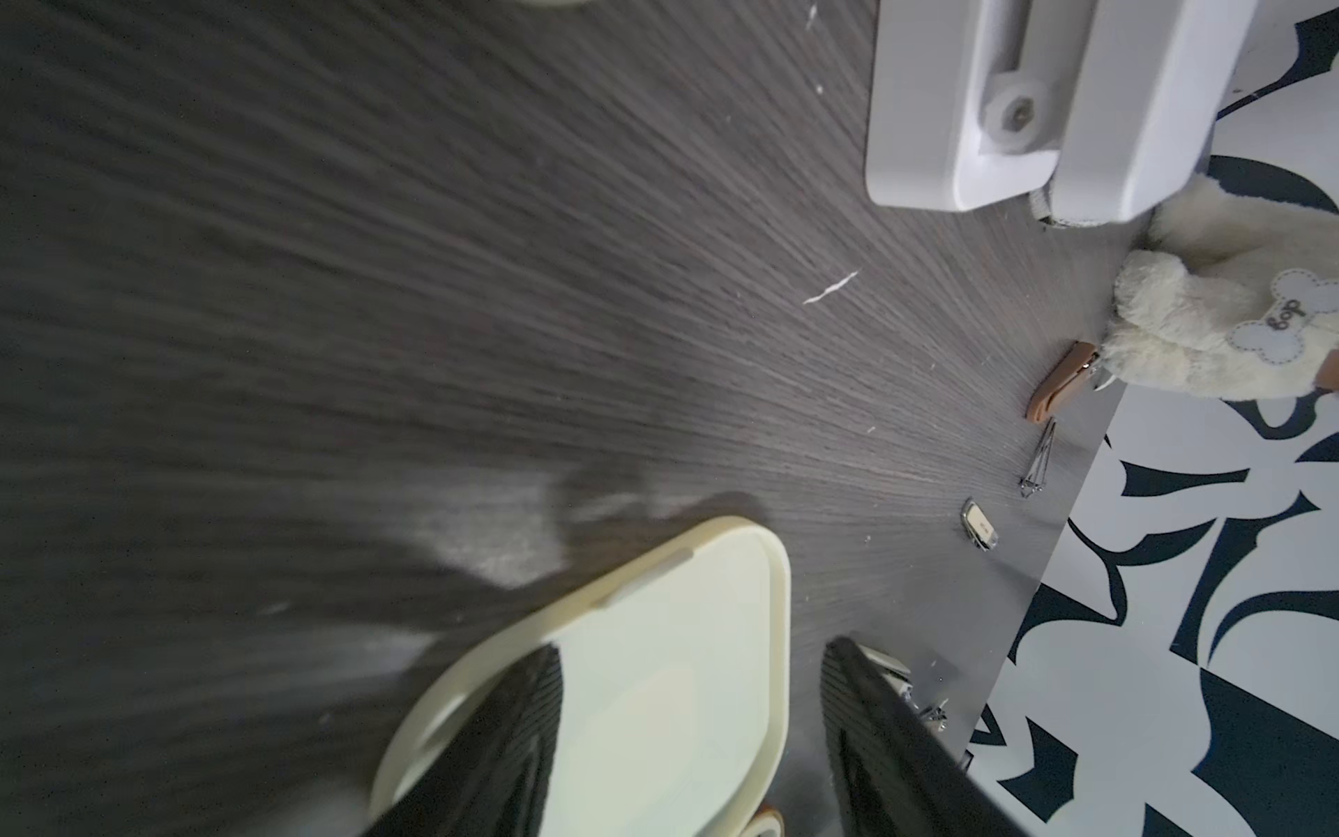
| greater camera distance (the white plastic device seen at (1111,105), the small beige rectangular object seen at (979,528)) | The small beige rectangular object. |
